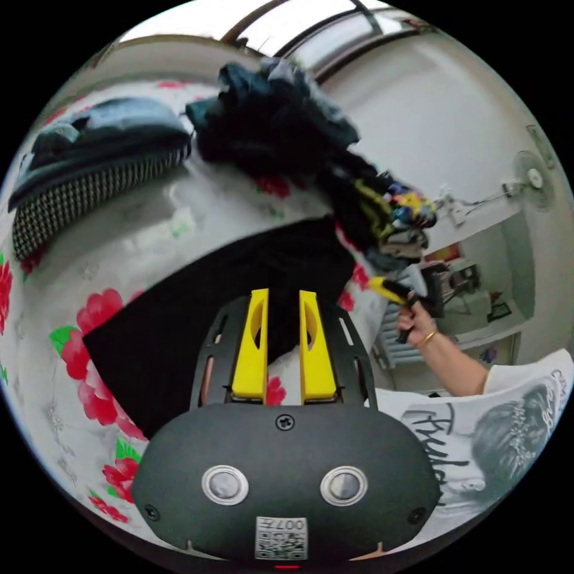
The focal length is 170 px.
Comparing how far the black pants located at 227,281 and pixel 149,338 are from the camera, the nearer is pixel 149,338.
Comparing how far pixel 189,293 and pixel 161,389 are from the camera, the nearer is pixel 161,389.
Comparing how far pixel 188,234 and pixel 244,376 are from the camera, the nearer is pixel 244,376.
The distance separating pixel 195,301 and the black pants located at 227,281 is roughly 0.060 metres.
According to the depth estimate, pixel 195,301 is 0.215 metres from the camera.
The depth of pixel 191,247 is 0.242 metres.
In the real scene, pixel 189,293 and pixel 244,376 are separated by 0.193 metres, point to point.
